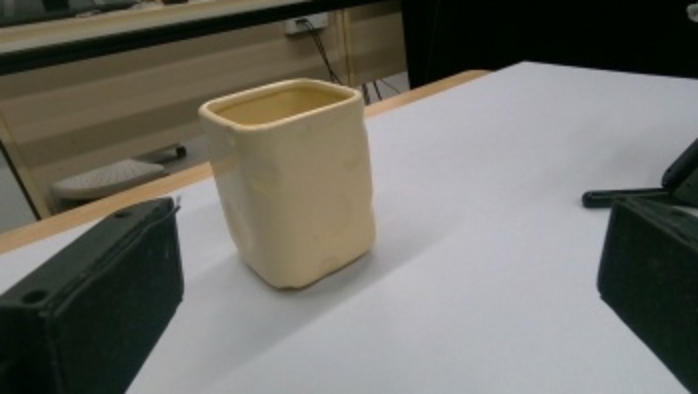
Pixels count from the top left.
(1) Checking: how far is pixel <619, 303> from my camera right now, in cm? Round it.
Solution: Roughly 9 cm from the viewpoint.
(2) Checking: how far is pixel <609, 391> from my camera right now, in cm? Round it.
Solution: Roughly 19 cm from the viewpoint.
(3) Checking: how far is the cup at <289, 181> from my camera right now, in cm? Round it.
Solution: Roughly 23 cm from the viewpoint.
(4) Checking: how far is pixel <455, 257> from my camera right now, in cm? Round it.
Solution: Roughly 29 cm from the viewpoint.
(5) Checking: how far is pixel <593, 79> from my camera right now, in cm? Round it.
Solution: Roughly 59 cm from the viewpoint.
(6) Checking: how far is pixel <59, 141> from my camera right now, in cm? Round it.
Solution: Roughly 126 cm from the viewpoint.
